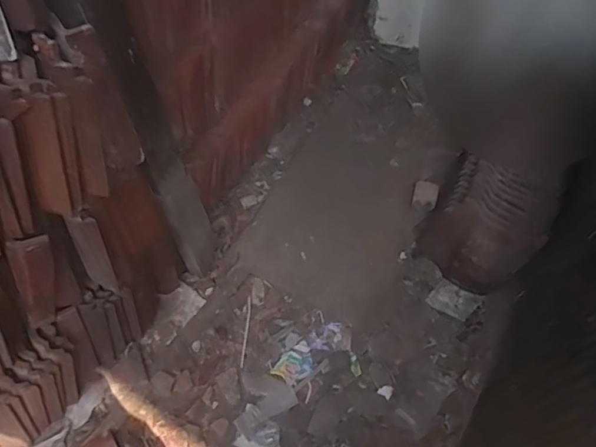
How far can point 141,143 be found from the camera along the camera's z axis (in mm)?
1003

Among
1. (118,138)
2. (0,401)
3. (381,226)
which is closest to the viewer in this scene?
(118,138)

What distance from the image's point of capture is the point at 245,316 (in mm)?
1543

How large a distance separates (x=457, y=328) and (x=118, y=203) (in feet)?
3.761

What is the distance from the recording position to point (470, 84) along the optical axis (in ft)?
8.244

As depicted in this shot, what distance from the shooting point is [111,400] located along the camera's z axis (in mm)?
1369

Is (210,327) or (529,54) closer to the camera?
(210,327)

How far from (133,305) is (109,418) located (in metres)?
0.333

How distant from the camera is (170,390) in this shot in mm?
1375

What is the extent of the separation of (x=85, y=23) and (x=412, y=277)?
1.270 m

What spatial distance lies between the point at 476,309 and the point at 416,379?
1.103 ft

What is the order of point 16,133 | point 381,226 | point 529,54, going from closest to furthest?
point 16,133, point 381,226, point 529,54

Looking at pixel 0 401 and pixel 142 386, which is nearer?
pixel 0 401

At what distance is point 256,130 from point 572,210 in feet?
3.681

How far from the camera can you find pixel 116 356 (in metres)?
1.417

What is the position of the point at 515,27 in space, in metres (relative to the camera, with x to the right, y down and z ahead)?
(1.032, -0.934, 2.228)

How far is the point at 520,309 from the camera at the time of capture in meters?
1.480

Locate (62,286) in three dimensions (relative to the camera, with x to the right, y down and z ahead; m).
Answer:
(-0.589, 0.157, 1.170)

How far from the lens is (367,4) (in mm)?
2370

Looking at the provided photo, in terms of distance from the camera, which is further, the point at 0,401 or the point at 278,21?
the point at 278,21

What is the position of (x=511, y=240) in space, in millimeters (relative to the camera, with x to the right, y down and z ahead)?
(684, 56, 1502)

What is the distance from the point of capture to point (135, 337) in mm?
1419

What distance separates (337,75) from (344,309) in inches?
46.64
